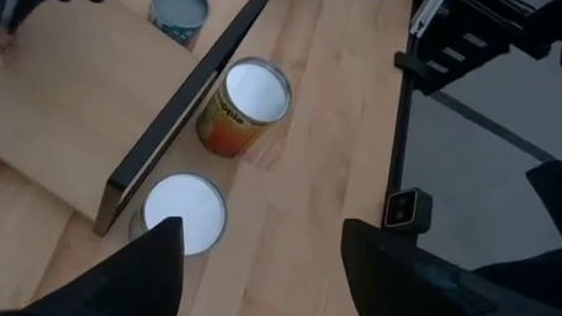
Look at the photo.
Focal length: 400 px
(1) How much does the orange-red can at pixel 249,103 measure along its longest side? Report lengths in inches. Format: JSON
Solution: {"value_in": 4.4}
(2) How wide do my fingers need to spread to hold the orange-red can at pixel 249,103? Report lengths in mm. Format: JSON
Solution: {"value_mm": 58}
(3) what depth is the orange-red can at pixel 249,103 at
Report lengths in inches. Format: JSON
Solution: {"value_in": 14.5}
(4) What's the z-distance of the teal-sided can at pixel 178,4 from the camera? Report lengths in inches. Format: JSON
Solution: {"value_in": 16.9}
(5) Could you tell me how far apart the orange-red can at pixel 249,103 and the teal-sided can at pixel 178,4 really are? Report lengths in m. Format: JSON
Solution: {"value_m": 0.151}
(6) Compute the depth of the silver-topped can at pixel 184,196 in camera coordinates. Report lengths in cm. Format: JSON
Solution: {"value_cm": 31.9}
